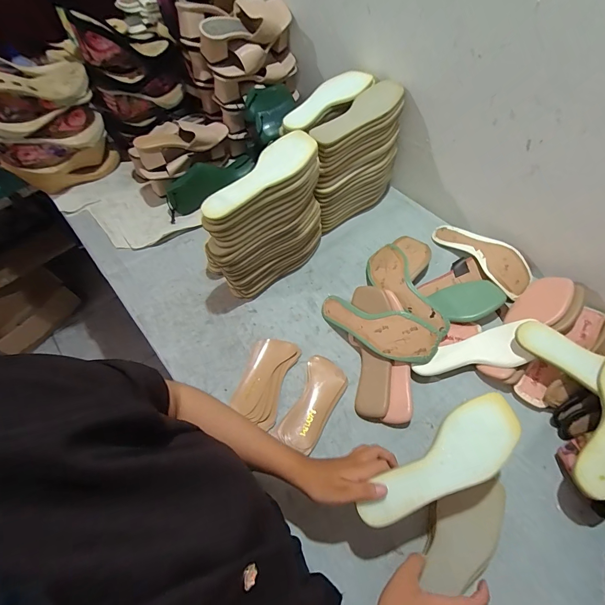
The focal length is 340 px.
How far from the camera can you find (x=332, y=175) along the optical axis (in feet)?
2.302

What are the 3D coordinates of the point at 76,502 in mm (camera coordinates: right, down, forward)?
(-125, 111, 190)

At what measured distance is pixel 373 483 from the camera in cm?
43.1

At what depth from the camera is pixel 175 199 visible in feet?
2.771

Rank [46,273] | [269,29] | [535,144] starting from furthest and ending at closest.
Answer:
[46,273], [269,29], [535,144]

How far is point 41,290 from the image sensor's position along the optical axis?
145.2 cm

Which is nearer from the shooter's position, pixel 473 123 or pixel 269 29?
pixel 473 123

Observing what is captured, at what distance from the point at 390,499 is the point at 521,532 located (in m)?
0.234

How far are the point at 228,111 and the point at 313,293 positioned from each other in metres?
0.537

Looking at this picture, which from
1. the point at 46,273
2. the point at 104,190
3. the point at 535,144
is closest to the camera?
the point at 535,144

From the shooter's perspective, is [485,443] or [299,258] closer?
[485,443]

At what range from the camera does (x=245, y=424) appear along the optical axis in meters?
0.457

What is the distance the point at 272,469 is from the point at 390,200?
2.265 feet

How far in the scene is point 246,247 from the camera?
62.6 cm

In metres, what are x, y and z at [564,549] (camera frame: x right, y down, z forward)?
(0.368, 0.347, 0.483)

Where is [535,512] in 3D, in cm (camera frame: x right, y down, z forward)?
(34.4, 31.0, 50.7)

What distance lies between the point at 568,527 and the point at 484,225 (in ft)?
1.788

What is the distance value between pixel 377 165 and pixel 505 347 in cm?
45.7

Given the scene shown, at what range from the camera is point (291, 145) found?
0.616 metres

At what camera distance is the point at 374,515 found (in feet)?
1.384

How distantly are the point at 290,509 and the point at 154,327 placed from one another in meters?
0.422

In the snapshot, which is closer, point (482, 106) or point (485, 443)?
point (485, 443)

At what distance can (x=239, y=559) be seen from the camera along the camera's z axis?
23.9 centimetres
